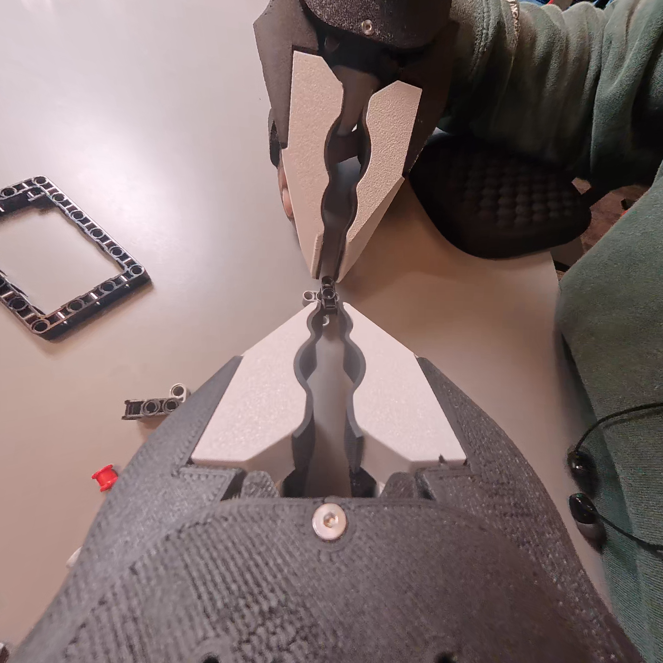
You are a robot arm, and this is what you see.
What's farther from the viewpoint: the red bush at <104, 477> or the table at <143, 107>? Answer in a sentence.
Looking at the red bush at <104, 477> and the table at <143, 107>, the one further back is the table.

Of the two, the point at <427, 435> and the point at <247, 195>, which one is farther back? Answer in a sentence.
Of the point at <427, 435> and the point at <247, 195>, the camera is farther from the point at <247, 195>.

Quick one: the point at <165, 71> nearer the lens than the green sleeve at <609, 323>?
no

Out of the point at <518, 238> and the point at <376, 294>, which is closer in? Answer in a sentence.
From the camera's viewpoint, the closer of the point at <518, 238> and the point at <376, 294> is the point at <376, 294>.

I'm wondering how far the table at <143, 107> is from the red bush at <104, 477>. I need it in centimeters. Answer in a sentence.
The table at <143, 107> lies at a distance from the red bush at <104, 477> of about 25.2 centimeters.

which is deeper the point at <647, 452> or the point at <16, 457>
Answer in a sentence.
Of the point at <647, 452> and the point at <16, 457>, the camera is farther from the point at <647, 452>.

